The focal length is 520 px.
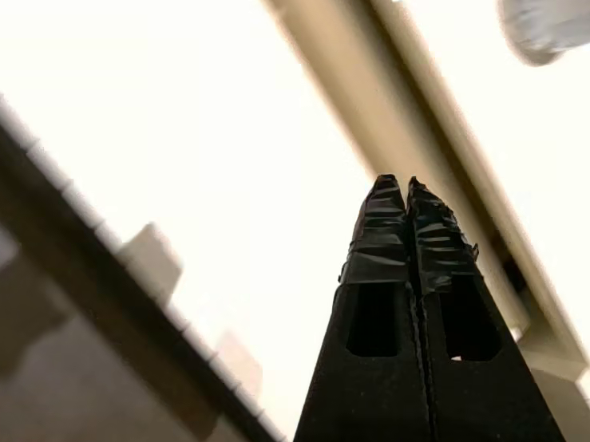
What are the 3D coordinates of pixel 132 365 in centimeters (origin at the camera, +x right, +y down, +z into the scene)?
(-19.8, 17.8, 65.5)

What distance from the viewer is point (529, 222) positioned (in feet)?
1.101

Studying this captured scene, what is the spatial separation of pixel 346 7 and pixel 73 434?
1.859 feet

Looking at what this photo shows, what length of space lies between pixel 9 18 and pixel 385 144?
0.823 ft

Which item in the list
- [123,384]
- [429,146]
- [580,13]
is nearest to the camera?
[580,13]

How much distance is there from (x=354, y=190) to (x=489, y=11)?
164mm

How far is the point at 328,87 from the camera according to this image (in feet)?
1.277

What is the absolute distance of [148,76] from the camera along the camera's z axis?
349 mm

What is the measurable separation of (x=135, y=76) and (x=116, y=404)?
0.452m

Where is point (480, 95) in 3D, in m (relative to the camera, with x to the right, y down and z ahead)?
(0.117, -0.079, 0.313)

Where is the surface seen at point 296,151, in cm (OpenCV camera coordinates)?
(0.2, -5.2, 39.1)

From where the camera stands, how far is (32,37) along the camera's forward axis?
1.061ft

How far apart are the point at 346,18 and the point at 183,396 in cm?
53.3

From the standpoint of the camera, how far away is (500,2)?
31.8 cm

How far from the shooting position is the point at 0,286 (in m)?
0.598

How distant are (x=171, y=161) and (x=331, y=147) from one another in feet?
0.398

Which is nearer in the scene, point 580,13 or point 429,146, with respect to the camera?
point 580,13

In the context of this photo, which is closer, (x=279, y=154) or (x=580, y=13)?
(x=580, y=13)

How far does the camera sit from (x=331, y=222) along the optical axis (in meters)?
0.404

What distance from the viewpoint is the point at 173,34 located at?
0.354 m

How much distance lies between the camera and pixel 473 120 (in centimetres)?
31.1

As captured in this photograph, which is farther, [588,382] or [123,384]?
[123,384]

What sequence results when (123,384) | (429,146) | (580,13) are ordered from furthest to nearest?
(123,384) → (429,146) → (580,13)
